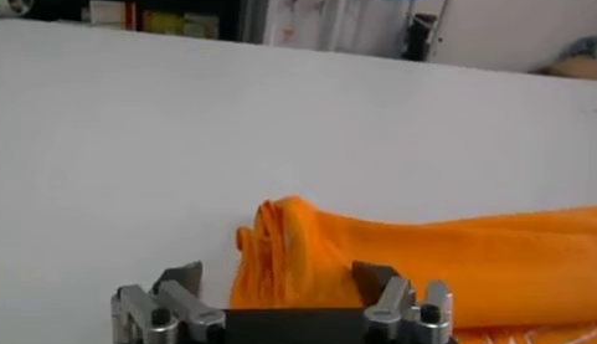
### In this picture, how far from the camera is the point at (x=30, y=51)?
About 45.6 centimetres from the camera.

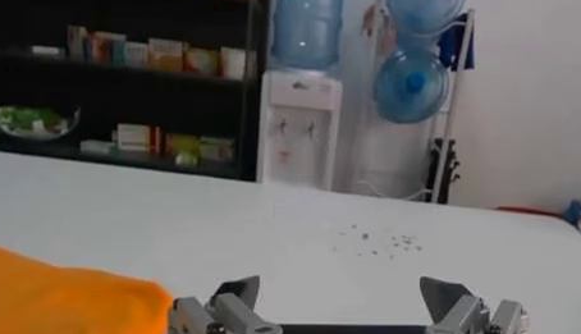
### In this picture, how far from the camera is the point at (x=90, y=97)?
About 200.5 centimetres from the camera.

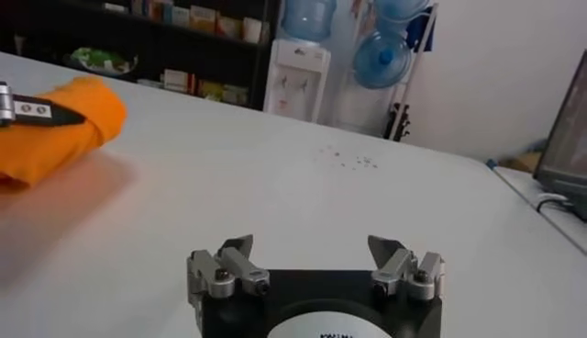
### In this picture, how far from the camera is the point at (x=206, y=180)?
About 39.6 centimetres from the camera.

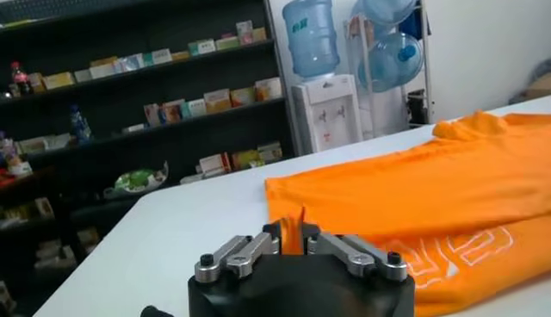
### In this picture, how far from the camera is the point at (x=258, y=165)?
About 166.1 centimetres from the camera.

